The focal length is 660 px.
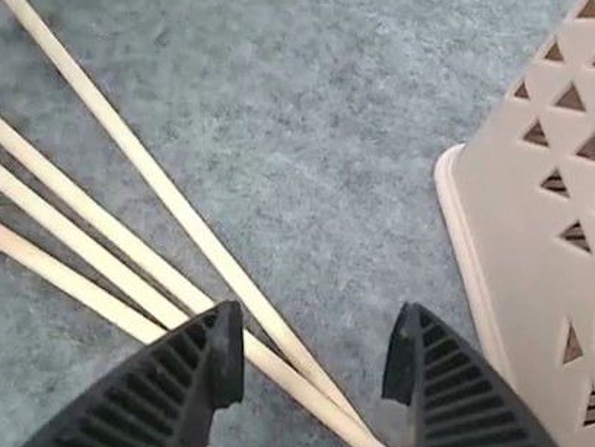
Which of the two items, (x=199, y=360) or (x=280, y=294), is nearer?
(x=199, y=360)

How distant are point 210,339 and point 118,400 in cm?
2.4

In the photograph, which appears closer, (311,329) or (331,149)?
(311,329)

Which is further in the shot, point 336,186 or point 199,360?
point 336,186

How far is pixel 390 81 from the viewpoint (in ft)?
0.81

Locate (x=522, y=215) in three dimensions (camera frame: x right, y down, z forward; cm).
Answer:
(6.4, -0.2, 18.8)

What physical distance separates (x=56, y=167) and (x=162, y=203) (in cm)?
3.2

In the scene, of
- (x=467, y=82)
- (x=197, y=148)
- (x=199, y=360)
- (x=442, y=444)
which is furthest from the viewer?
(x=467, y=82)

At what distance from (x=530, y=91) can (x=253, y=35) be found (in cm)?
10.4

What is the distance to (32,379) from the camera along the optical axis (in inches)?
6.49

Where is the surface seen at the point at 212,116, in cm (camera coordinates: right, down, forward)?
(-2.8, -3.6, 21.8)

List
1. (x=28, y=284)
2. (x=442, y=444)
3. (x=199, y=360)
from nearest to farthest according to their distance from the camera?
(x=442, y=444) < (x=199, y=360) < (x=28, y=284)

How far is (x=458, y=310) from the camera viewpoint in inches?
8.19

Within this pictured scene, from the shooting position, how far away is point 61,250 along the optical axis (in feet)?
0.60

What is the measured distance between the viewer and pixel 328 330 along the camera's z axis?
0.19m

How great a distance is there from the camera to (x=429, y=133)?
241 millimetres

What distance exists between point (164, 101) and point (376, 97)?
0.257 feet

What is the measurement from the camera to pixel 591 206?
0.16 m

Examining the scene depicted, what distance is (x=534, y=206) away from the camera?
0.18 metres

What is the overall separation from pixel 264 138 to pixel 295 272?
4.9 cm

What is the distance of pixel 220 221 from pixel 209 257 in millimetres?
14

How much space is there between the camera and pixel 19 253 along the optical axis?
176 millimetres

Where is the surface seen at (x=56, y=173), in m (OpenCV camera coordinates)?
(-0.070, -0.015, 0.190)
